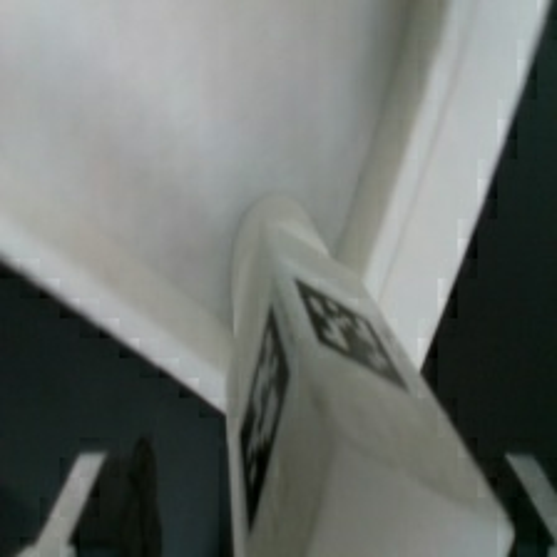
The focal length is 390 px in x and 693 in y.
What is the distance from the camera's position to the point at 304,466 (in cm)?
6.1

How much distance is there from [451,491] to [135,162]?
113 millimetres

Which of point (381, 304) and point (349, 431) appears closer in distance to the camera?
point (349, 431)

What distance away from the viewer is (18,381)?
143mm

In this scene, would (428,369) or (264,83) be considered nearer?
(264,83)

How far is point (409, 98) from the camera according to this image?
127 millimetres

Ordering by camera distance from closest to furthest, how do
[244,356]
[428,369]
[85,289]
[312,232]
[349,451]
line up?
1. [349,451]
2. [244,356]
3. [85,289]
4. [312,232]
5. [428,369]

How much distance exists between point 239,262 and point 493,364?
0.116 meters

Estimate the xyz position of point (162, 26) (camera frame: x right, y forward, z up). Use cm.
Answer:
(-3.9, 12.8, 4.5)

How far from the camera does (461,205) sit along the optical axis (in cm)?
12.6

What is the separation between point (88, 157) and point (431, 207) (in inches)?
4.44

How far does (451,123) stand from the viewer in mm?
121

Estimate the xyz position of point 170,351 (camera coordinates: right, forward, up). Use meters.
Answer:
(-0.034, 0.120, -0.013)

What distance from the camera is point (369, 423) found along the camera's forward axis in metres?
0.061

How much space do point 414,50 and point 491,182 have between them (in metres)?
0.050

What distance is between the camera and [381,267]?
12.6 cm

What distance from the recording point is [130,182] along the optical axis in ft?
0.443

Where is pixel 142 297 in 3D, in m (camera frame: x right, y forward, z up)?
(-0.044, 0.125, -0.004)

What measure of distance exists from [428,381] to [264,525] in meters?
0.119

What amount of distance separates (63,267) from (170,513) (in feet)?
0.253

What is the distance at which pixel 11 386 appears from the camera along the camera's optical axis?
0.468 ft

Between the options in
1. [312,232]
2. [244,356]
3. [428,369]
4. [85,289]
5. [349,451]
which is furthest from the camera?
[428,369]

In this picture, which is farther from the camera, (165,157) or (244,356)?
(165,157)
